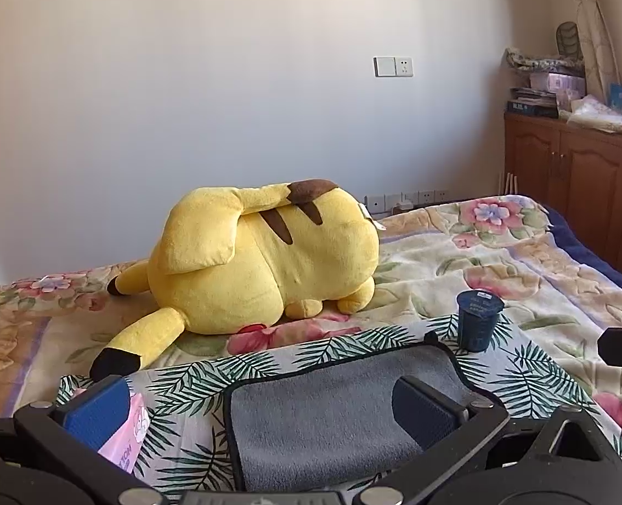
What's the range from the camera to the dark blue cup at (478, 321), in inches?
19.9
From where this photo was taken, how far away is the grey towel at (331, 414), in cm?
43.0
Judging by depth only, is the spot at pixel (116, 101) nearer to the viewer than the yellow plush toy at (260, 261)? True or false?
False.
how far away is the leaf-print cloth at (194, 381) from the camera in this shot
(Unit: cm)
50.6
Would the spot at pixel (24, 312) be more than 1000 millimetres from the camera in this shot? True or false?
False.
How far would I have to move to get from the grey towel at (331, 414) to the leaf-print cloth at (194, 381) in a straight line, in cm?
19.3
